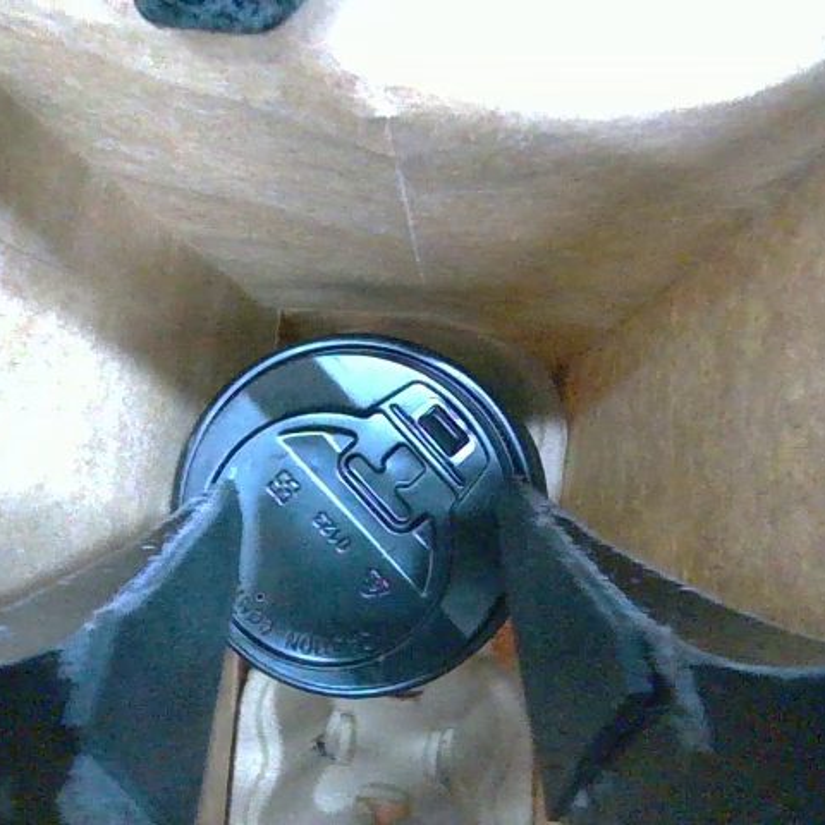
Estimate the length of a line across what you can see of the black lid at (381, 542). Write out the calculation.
Real size: about 7.6 cm
Opposite edges: (303, 346), (434, 675)
Size in the image = sqrt((434 - 303)^2 + (675 - 346)^2) = 354 px
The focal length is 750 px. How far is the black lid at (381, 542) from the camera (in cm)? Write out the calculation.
Depth = focal length * real size / size in the image = 750 * 7.6 / 354 = 16.1 cm
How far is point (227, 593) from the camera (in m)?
0.130
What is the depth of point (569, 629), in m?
0.095
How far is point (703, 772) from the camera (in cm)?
5.9
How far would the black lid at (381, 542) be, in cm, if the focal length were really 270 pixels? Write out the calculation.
Depth = focal length * real size / size in the image = 270 * 7.6 / 354 = 5.8 cm
